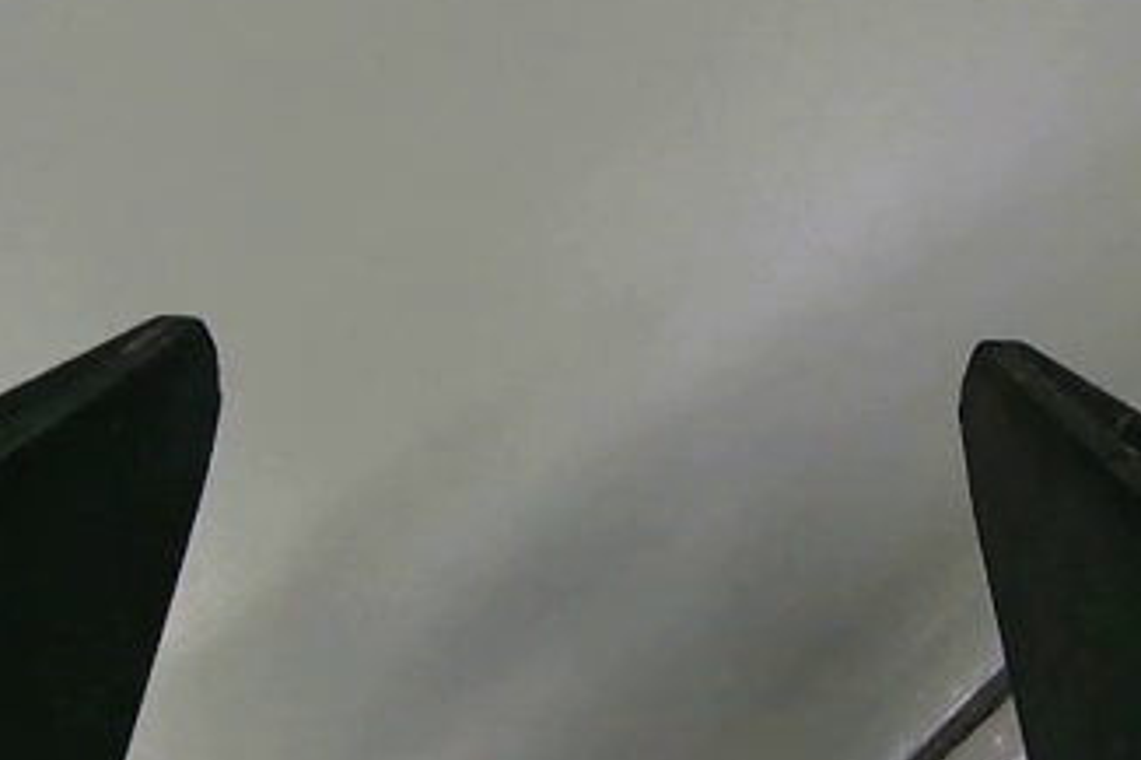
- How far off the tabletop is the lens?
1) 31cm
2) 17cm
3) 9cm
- 1
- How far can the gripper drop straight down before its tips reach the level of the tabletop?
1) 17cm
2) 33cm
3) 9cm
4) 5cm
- 1
